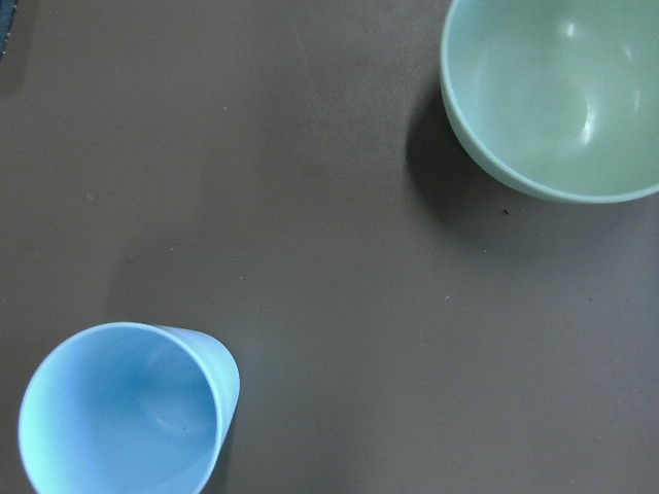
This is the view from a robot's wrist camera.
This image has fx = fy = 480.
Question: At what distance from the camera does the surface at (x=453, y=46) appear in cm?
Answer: 22.7 centimeters

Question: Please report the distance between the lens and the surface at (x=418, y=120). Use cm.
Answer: 27.3 centimeters

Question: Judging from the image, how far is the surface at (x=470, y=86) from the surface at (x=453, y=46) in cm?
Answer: 3.5 centimeters

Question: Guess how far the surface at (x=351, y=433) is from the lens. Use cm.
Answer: 25.5 centimeters

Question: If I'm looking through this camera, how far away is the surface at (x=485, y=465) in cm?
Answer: 25.3 centimeters

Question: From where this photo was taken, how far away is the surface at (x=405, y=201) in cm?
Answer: 26.8 centimeters

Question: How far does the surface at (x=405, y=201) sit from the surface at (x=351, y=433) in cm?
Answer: 13.0 centimeters

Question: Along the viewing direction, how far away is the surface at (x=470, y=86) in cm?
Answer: 25.7 centimeters

